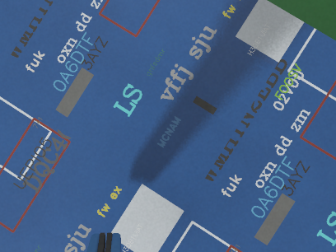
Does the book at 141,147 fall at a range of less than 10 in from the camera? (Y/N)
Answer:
Y.
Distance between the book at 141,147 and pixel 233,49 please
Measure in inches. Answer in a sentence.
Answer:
I get 1.9 in.
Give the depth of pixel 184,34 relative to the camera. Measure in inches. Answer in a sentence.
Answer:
The depth is 5.7 in.
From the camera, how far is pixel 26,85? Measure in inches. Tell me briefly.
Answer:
Close to 5.7 in.
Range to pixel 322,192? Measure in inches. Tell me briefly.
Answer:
Approximately 5.6 in.
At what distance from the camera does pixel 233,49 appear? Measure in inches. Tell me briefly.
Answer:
Close to 5.7 in.
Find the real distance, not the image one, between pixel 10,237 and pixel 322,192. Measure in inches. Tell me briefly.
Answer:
Best guess: 4.4 in.
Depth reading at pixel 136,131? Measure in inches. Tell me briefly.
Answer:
Roughly 5.6 in.
